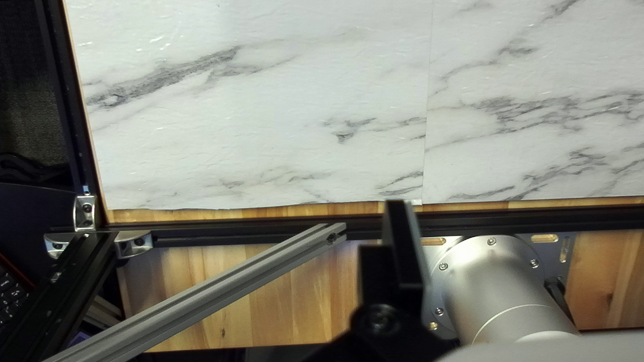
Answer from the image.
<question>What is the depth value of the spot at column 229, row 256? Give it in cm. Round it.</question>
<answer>56 cm</answer>
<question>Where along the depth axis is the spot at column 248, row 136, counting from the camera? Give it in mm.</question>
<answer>515 mm</answer>
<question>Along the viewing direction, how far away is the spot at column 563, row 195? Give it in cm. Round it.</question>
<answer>55 cm</answer>
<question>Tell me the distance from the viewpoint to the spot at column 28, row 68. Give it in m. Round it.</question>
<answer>1.36 m</answer>
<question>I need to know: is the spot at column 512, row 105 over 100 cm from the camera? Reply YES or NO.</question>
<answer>NO</answer>
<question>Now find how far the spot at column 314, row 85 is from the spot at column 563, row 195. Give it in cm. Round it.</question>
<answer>28 cm</answer>
